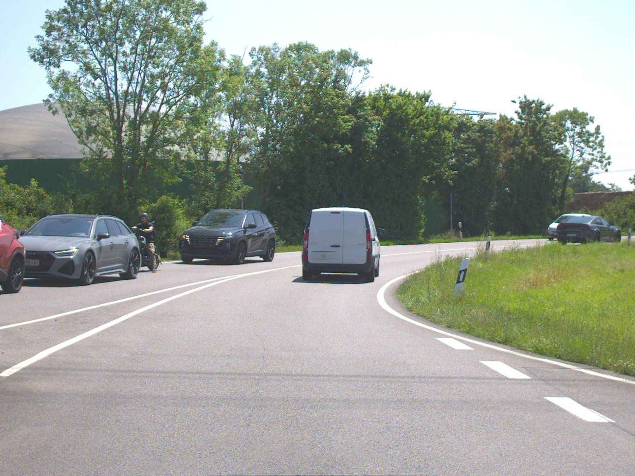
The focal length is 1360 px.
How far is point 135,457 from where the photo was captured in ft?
28.9

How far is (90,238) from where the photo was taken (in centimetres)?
2850

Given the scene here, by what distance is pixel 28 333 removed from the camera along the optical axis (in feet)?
55.6

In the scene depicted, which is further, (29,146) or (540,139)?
(540,139)

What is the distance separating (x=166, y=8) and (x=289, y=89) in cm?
1513

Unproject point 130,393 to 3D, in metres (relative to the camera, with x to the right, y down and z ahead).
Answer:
(-1.61, 1.34, 11.73)

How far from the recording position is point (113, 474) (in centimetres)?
810

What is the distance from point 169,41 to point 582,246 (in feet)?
66.6

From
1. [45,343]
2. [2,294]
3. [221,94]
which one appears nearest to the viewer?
[45,343]

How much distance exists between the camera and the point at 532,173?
7954cm

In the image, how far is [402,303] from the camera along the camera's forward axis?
81.9 ft

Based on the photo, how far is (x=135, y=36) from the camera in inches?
1824

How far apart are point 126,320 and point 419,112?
152 feet

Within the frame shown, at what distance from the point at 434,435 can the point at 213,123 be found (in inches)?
1461

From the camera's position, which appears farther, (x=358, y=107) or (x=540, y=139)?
(x=540, y=139)

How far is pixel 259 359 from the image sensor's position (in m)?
14.7

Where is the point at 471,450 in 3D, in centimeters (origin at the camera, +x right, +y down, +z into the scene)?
(104, 144, 924)

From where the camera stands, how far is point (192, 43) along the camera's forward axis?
44.4m

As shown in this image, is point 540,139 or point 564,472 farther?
point 540,139

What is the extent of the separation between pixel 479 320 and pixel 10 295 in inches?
352

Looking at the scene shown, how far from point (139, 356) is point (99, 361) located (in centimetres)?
67

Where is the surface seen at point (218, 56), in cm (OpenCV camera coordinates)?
(-330, -599, 4515)

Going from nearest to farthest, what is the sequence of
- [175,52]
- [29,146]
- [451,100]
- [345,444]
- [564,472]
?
[564,472] < [345,444] < [175,52] < [451,100] < [29,146]
